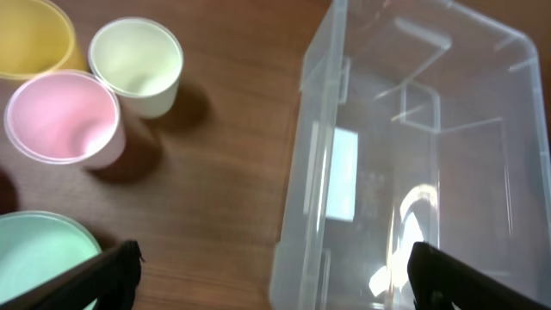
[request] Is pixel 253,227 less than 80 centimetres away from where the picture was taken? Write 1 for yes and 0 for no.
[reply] 1
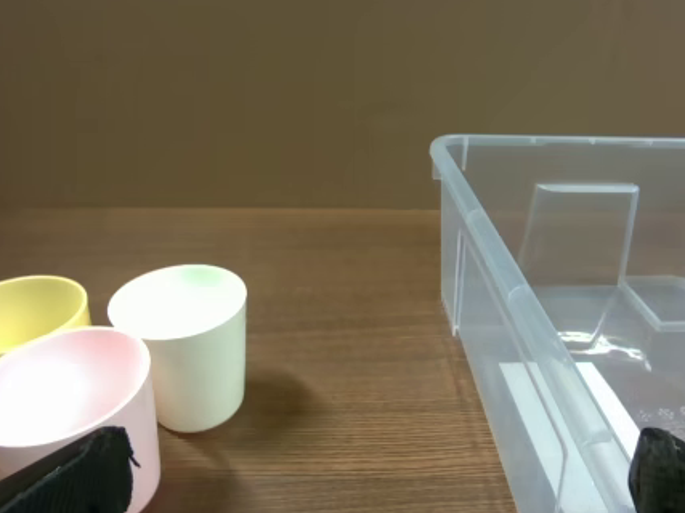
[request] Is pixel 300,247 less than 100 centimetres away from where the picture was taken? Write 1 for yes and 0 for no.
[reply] 1
